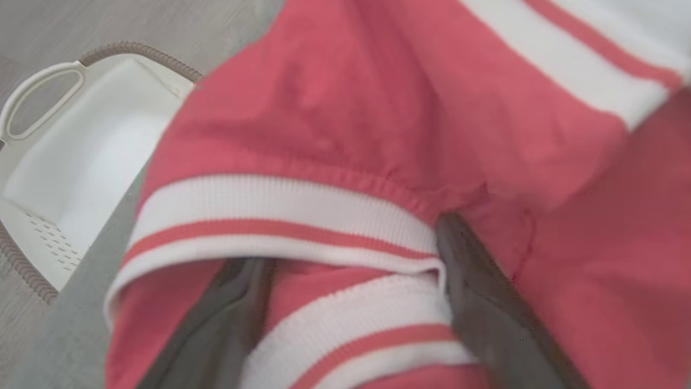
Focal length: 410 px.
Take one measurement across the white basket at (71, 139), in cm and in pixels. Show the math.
Real size: about 24.3 cm
Opposite edges: (1, 247), (134, 44)
Size in pixels = sqrt((134 - 1)^2 + (247 - 44)^2) = 243 px
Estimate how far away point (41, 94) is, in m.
0.45
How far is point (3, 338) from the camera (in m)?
0.50
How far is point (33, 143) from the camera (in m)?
0.45
